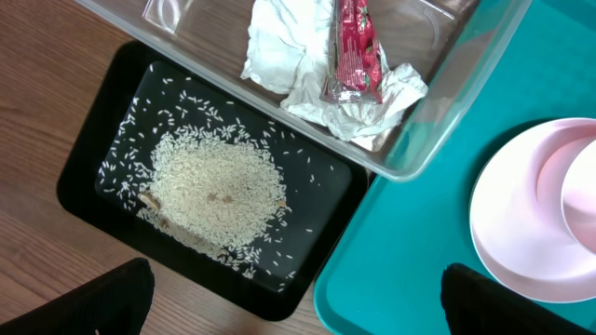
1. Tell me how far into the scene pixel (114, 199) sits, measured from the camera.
33.7 cm from the camera.
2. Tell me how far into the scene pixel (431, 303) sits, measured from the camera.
33.3 cm from the camera.
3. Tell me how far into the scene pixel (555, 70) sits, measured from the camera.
30.0 cm from the camera.
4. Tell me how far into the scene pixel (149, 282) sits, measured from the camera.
9.4 cm from the camera.
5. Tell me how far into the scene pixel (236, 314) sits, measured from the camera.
34.9 cm from the camera.
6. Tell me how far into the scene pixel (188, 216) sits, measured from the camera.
33.3 cm from the camera.
